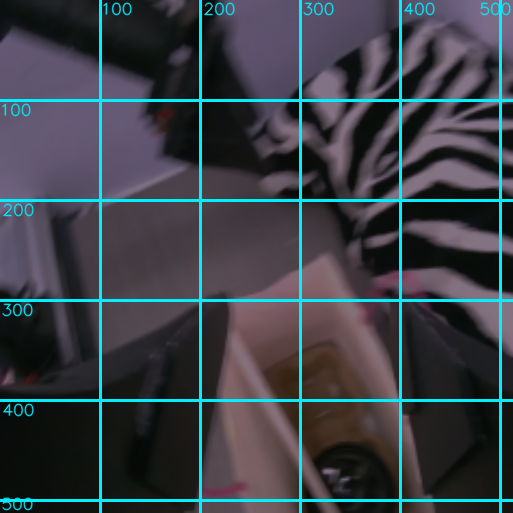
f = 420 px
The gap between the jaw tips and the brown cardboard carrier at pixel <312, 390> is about 425 mm.
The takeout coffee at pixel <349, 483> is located 334 mm from the end effector's fingertips.
